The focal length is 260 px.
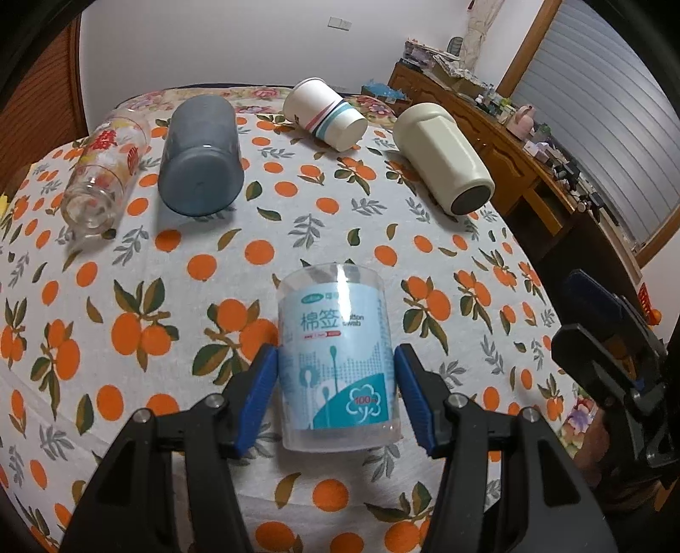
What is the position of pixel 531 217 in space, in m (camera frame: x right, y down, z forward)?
(1.061, -0.360, 1.110)

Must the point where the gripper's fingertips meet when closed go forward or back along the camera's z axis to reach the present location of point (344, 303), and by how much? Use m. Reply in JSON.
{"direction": "back", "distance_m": 0.022}

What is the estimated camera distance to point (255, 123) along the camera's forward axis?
0.886 ft

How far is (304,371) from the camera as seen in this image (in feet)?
0.323

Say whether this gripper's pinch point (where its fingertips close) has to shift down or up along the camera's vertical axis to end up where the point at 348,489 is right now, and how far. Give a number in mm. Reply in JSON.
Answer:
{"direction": "down", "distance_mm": 80}

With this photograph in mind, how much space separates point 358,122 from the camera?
24.9cm

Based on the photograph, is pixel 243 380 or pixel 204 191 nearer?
pixel 243 380

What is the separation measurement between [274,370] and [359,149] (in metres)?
0.287

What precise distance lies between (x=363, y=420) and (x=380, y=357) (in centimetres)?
2.7

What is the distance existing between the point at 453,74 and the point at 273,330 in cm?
184.2

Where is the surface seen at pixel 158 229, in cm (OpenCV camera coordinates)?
(-13.4, -4.0, 15.9)

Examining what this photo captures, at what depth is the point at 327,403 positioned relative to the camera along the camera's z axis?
0.091 meters

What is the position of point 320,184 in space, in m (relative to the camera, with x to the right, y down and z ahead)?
(-0.017, -0.093, 0.236)

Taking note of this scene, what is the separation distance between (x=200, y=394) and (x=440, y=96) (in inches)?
76.51

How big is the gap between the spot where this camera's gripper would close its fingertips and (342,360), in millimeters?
33

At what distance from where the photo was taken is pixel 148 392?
106 millimetres

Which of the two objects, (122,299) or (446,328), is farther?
(446,328)

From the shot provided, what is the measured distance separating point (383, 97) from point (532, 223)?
1281mm

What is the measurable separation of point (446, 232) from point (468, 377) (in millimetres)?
155

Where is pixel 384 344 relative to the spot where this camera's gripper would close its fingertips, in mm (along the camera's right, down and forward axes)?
(20, -8, -21)

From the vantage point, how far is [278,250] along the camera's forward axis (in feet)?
0.599

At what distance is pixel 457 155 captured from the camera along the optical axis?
23.6cm

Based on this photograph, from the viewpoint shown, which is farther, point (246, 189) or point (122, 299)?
point (246, 189)

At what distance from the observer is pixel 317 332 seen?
0.341 feet

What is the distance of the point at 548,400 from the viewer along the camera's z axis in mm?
187

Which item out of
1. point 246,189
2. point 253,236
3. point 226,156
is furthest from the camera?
point 246,189

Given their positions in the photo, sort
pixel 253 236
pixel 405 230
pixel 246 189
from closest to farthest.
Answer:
pixel 253 236 < pixel 246 189 < pixel 405 230
